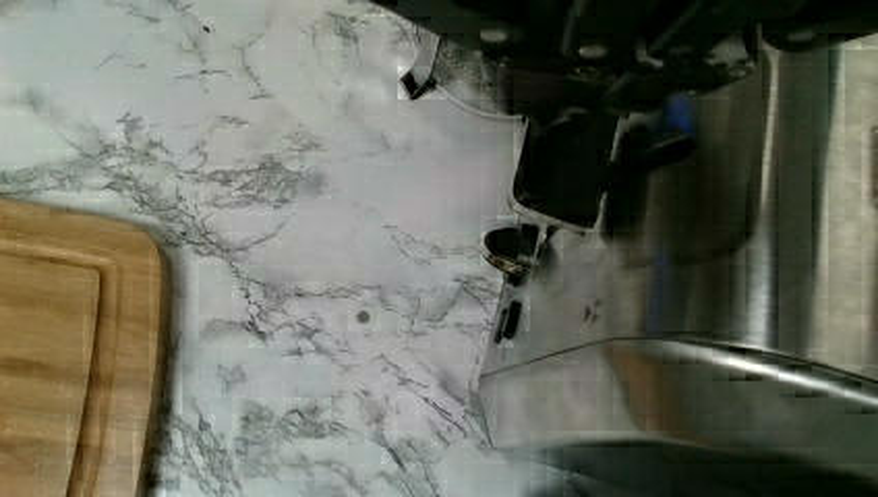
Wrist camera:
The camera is 31 centimetres above the work surface.
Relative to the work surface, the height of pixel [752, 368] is 18 centimetres.
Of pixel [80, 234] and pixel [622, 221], pixel [80, 234] is lower.
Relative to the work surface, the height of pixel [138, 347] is 2 centimetres.
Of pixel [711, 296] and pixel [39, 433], pixel [711, 296] is higher.
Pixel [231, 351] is 0 centimetres above the work surface.
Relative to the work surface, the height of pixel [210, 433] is 0 centimetres.
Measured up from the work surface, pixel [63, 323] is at 2 centimetres.
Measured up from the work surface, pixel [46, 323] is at 2 centimetres.
